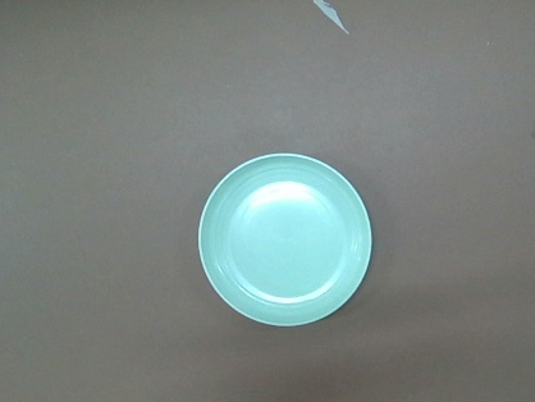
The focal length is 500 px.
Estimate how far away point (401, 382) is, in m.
0.61
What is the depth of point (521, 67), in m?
0.57
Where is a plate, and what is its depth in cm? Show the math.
Position in the image: (284, 234)
Opposite edges: (199, 240), (370, 240)
Size in the image = 370 − 199 = 171 px
Actual size ≈ 19.6 cm
Distance = focal length × actual size / size in the image = 500 × 19.6 / 171 = 57.3 cm
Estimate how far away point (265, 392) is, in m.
0.61
